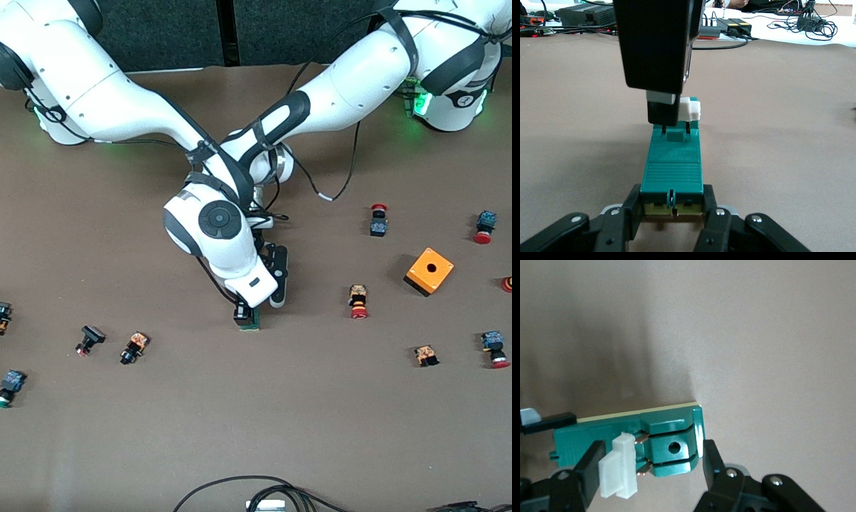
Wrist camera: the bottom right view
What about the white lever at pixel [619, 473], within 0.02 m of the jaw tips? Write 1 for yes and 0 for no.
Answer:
0
